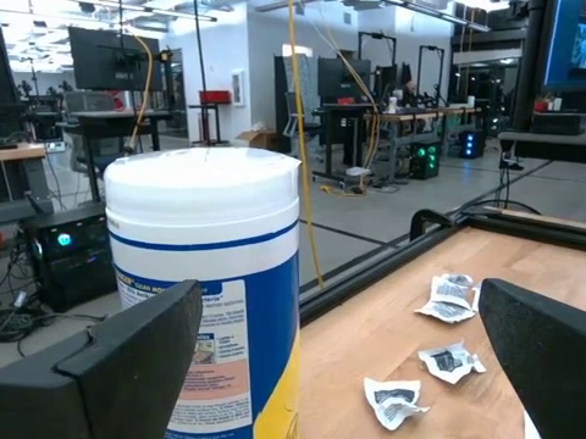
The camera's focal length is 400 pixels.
(1) how much further is the spot at [418, 73] than the spot at [180, 379] from the cam
(A) 547 cm
(B) 330 cm
(C) 907 cm
(D) 1504 cm
Solution: (A) 547 cm
(2) camera to the spot at [227, 404] distance pls
(A) 10 cm
(B) 4 cm
(C) 21 cm
(D) 46 cm
Solution: (C) 21 cm
(3) depth from camera for the spot at [50, 251]
(A) 37 cm
(B) 195 cm
(C) 112 cm
(D) 64 cm
Solution: (B) 195 cm
(4) What's the distance from my viewpoint to the spot at [364, 217]?
(A) 909 cm
(B) 214 cm
(C) 561 cm
(D) 346 cm
Solution: (D) 346 cm
(5) i need the depth for the spot at [508, 344]
(A) 5 cm
(B) 2 cm
(C) 9 cm
Solution: (C) 9 cm
(6) Estimate the camera's range to the spot at [103, 272].
(A) 217 cm
(B) 372 cm
Solution: (A) 217 cm
(7) Give the 3D distance separating the spot at [180, 379] and the spot at [418, 73].
(A) 1122 cm
(B) 613 cm
Solution: (B) 613 cm
(8) What's the spatial distance between the spot at [364, 217] and the spot at [508, 344]?
(A) 1468 cm
(B) 342 cm
(C) 556 cm
(D) 903 cm
Solution: (B) 342 cm
